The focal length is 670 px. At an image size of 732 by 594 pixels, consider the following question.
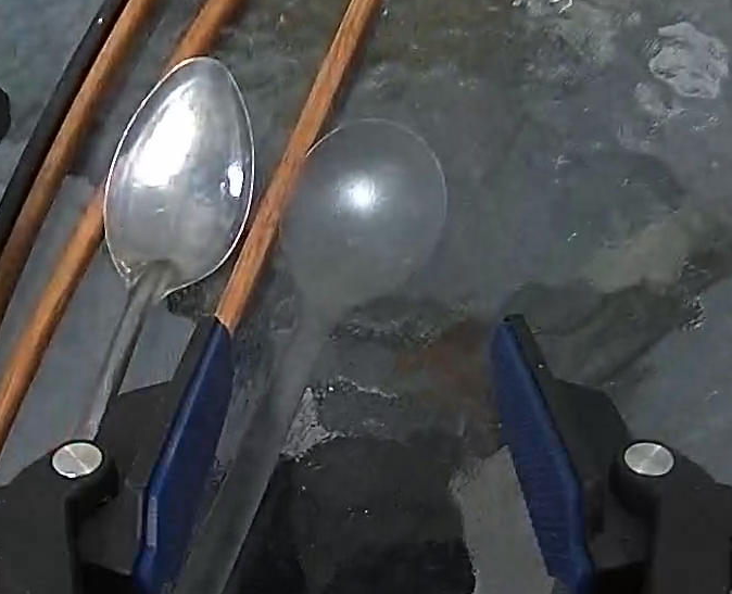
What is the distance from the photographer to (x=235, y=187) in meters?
0.149

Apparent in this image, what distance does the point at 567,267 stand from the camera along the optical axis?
0.144 m

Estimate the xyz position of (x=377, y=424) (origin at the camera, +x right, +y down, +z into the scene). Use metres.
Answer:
(0.002, 0.026, 0.134)

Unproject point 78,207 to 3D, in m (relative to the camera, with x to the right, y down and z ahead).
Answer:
(-0.075, -0.021, 0.163)

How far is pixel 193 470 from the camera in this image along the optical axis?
0.094 m

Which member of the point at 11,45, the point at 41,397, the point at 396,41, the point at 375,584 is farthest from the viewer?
the point at 11,45

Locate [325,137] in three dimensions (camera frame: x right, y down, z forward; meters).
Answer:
(-0.010, -0.040, 0.165)

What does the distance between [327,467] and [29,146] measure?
0.394 feet

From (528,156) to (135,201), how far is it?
0.094 meters

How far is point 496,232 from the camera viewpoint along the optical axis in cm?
15.0

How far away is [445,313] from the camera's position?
0.143 m

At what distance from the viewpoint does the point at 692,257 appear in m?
0.142

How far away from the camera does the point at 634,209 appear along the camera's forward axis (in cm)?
14.8

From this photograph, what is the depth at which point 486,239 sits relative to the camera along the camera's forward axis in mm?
149

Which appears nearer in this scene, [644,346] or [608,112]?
[644,346]

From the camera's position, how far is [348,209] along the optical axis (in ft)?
0.509

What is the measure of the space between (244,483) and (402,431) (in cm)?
3.3

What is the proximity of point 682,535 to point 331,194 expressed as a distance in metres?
0.113

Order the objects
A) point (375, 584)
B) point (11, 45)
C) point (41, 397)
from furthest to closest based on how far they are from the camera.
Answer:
1. point (11, 45)
2. point (41, 397)
3. point (375, 584)

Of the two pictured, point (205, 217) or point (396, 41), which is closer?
point (205, 217)

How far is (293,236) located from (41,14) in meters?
0.140

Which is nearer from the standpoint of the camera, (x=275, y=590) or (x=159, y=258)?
(x=275, y=590)
